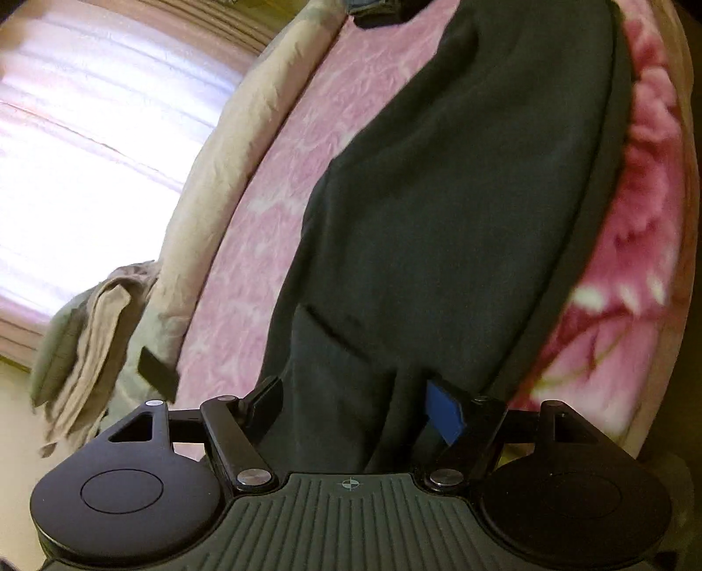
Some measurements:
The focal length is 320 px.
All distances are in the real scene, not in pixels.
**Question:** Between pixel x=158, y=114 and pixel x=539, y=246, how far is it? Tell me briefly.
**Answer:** I get 1.99m.

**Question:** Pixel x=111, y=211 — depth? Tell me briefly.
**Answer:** 1.40m from the camera.

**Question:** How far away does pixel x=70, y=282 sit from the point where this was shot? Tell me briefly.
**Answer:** About 1.33m.

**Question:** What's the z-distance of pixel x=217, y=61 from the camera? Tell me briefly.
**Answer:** Roughly 1.47m from the viewpoint.

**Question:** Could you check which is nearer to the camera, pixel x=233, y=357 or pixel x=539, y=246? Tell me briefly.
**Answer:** Pixel x=539, y=246.

